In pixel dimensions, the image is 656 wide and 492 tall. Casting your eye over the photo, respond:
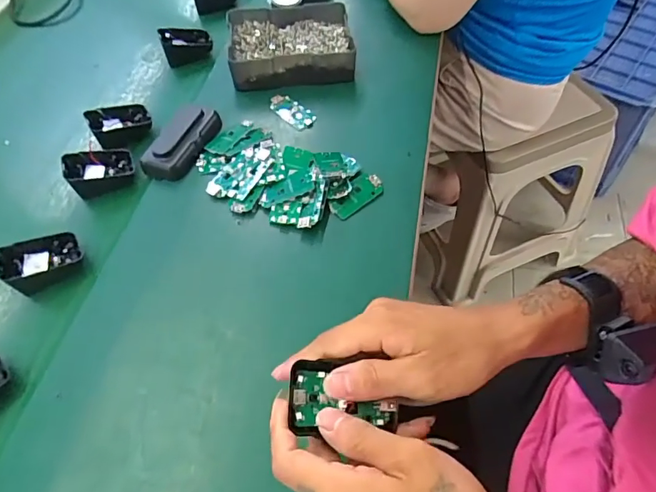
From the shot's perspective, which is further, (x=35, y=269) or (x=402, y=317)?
(x=35, y=269)

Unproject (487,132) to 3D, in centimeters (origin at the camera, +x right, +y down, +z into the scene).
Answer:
(27.8, -19.8, 79.4)

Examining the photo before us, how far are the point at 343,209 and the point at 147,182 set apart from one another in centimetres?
22.4

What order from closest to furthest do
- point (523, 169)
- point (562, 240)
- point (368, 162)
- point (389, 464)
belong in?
point (389, 464) < point (368, 162) < point (523, 169) < point (562, 240)

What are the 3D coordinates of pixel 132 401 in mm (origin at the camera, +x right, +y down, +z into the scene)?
(-161, 128, 385)

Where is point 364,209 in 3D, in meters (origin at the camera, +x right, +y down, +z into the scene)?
(0.039, -0.039, 0.487)

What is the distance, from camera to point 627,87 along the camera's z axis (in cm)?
111.3

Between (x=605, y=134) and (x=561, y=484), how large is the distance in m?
0.722

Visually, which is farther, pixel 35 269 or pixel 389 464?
pixel 35 269

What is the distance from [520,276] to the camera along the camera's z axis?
121.7 centimetres

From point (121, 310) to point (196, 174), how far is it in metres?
0.166

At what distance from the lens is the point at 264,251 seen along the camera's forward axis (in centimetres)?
46.3

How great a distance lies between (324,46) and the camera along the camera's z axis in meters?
0.602

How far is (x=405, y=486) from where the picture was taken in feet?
0.779

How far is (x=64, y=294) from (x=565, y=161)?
2.880ft

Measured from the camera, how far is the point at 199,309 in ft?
1.428

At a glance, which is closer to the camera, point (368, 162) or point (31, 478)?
point (31, 478)

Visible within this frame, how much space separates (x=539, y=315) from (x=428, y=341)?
85 mm

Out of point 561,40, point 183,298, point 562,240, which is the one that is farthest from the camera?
point 562,240

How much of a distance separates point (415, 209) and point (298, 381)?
0.268m

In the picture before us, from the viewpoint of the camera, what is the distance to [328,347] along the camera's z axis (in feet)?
0.966

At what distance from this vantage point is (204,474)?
1.174 feet

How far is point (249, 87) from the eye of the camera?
594 millimetres
